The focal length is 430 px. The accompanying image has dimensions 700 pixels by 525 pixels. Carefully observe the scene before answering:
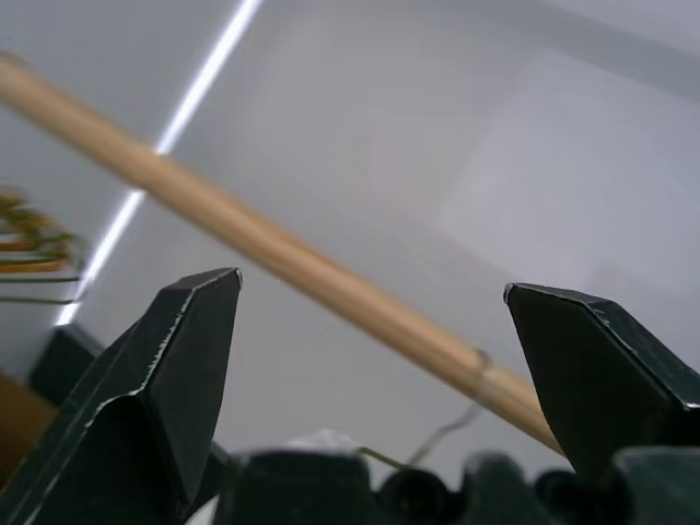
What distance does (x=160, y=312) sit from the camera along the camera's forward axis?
0.232ft

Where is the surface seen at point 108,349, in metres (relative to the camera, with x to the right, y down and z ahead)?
(-0.036, 0.014, 0.065)

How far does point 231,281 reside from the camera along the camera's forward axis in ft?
0.32

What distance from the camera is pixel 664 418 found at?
2.38 inches

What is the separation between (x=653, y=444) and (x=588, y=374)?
0.045ft

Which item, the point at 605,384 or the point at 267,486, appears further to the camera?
the point at 605,384

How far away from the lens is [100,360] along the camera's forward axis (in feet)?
0.21

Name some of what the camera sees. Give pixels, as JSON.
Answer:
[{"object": "thin wire", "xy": [438, 438]}]

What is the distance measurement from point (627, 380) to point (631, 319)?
0.044 feet

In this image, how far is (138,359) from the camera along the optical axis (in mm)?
62

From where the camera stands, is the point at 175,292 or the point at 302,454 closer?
the point at 302,454

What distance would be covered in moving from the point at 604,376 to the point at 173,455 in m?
0.07

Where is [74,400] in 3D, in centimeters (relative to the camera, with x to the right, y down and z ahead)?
(-3.7, 1.9, 5.8)

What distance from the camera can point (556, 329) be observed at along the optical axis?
0.274ft

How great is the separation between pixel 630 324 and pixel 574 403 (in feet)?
0.06

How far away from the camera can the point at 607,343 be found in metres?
0.07

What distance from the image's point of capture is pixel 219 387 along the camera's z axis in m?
0.09
